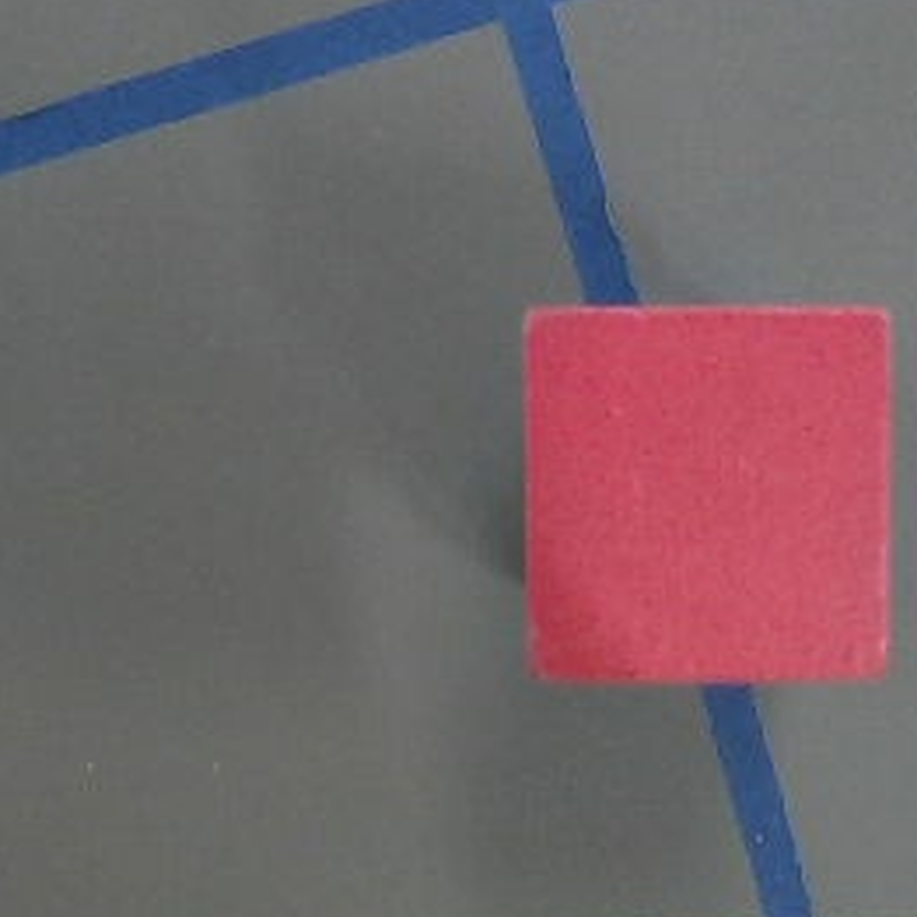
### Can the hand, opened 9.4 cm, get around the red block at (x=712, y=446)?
yep

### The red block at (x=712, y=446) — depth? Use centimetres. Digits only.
22

